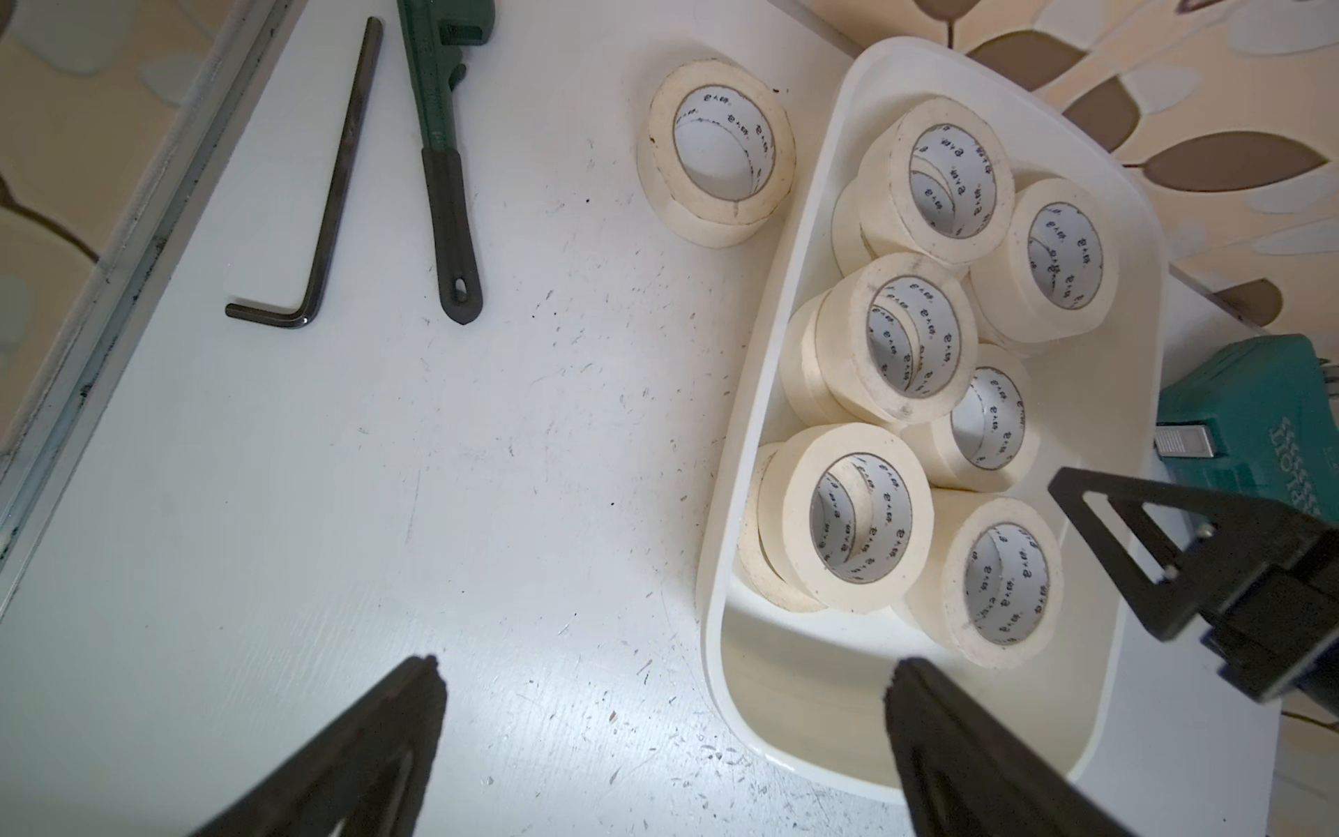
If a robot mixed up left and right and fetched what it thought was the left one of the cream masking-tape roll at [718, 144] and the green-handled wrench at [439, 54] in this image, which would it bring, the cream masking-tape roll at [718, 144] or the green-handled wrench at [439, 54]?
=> the cream masking-tape roll
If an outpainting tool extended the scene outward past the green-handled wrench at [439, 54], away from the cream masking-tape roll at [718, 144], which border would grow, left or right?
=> left
